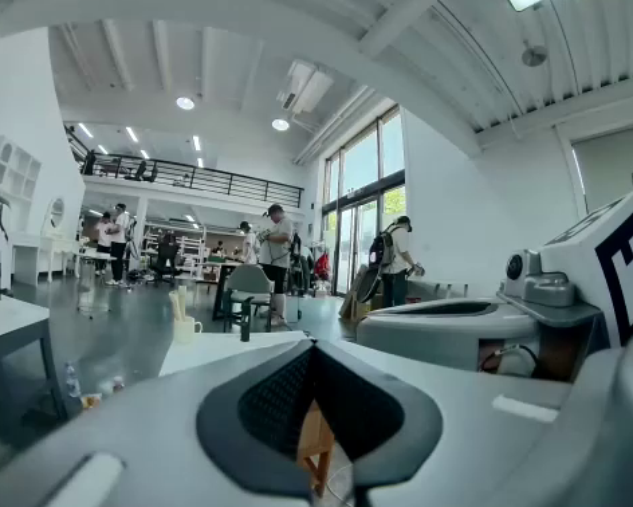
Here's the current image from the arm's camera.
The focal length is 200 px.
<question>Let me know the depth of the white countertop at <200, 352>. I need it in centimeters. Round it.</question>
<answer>Looks like 66 cm.</answer>
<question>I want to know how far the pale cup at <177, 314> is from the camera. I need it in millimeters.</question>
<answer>711 mm, roughly.</answer>
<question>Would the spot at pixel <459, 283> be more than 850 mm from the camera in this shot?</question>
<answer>Yes</answer>
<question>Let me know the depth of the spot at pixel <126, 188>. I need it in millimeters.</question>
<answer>Roughly 4568 mm from the viewpoint.</answer>
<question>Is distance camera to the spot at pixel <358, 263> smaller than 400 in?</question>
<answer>Yes</answer>
